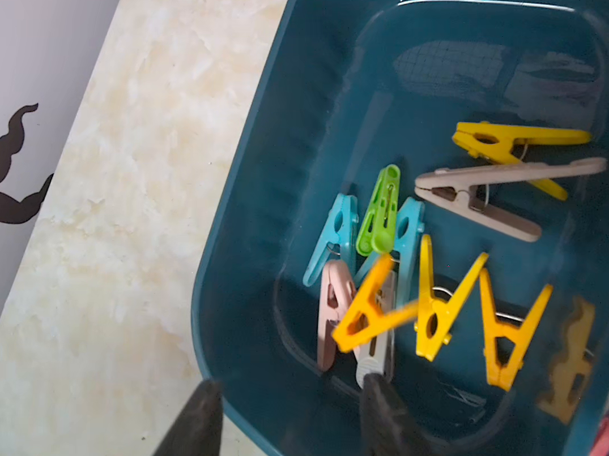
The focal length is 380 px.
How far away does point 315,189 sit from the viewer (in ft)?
0.787

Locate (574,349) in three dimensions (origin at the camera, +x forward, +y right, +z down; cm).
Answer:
(14.3, 9.6, 3.9)

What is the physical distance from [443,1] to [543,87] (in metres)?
0.073

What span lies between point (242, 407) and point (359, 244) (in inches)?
3.80

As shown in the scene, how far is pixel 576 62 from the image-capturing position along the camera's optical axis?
0.181m

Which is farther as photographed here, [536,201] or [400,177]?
[400,177]

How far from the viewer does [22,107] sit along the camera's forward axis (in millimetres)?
386

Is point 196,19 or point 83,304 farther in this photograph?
point 83,304

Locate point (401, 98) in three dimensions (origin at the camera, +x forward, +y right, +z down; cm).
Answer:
(22.1, 5.7, -7.3)

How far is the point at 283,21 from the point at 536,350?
189 millimetres

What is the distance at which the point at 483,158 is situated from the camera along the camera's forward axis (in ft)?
0.645

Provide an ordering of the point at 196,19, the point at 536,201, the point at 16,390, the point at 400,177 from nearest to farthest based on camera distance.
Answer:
the point at 536,201, the point at 400,177, the point at 196,19, the point at 16,390

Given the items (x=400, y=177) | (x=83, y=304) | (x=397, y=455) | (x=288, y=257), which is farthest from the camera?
(x=83, y=304)

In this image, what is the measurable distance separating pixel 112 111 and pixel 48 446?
289mm

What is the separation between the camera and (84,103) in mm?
389

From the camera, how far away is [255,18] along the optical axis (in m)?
0.286

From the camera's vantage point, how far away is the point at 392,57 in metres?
0.225

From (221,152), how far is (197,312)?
132mm

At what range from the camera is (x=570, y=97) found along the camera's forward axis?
0.598 feet

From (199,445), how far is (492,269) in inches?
6.43

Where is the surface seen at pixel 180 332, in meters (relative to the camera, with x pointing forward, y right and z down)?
(0.291, -0.093, 0.071)

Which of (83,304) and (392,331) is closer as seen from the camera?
(392,331)

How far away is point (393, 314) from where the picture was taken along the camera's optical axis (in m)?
0.192
